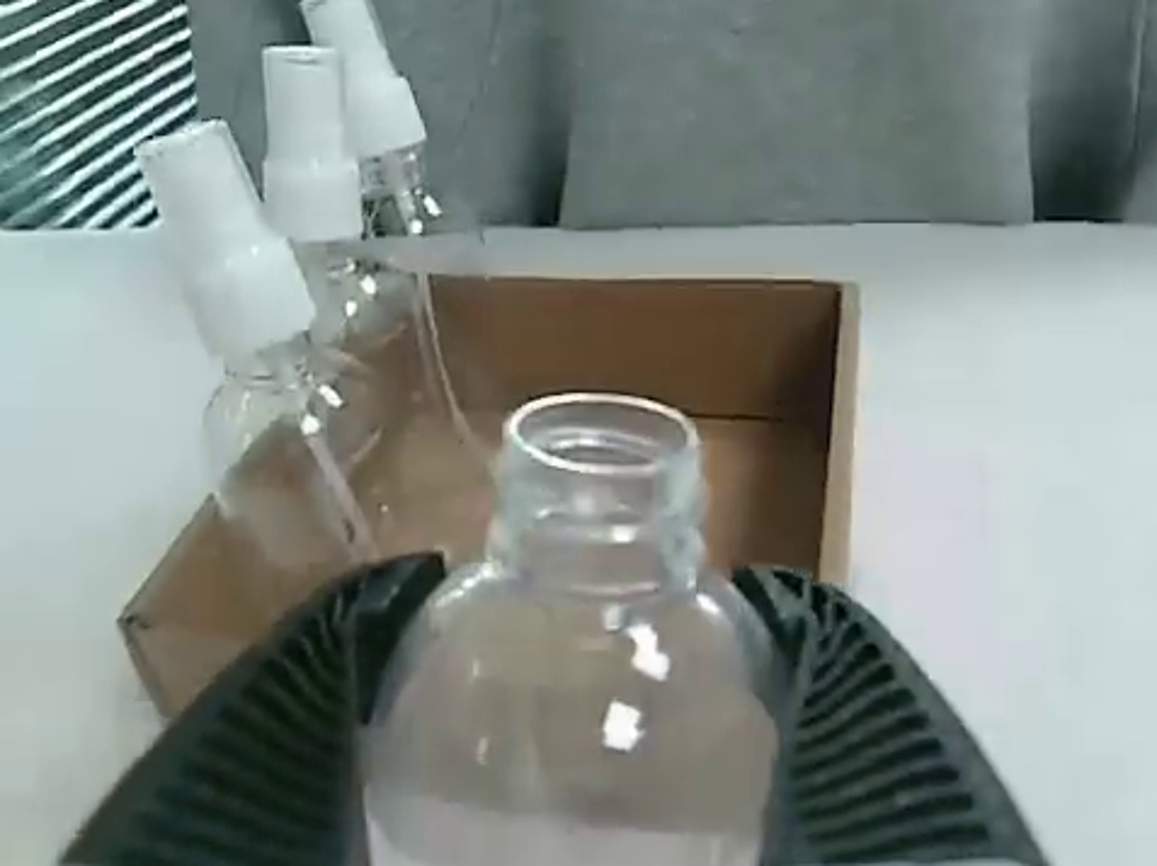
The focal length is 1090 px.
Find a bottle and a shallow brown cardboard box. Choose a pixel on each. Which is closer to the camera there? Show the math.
Bottle: pixel (571, 741), depth ≈ 10.4 cm
Shallow brown cardboard box: pixel (755, 357), depth ≈ 34.2 cm
Comparison: 10.4 < 34.2
Closer: bottle
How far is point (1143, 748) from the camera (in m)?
0.248
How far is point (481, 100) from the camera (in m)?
0.483
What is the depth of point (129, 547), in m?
0.342
